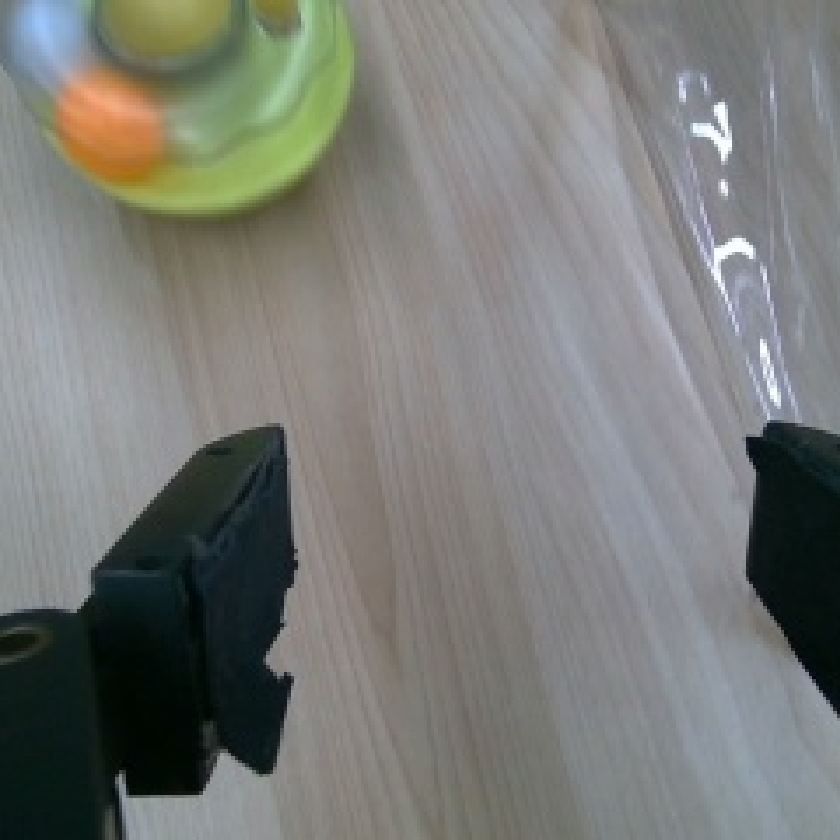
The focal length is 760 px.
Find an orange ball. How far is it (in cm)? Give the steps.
Position in the image: (110, 117)
Opposite edges: (112, 71), (112, 180)
Size in pixels = 180 - 71 = 109 px
True size ≈ 2.7 cm
Depth = focal length · true size / size in pixels = 760 · 2.7 / 109 = 18.8 cm
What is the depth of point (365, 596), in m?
0.211
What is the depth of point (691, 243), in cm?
25.2
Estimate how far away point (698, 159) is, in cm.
26.0
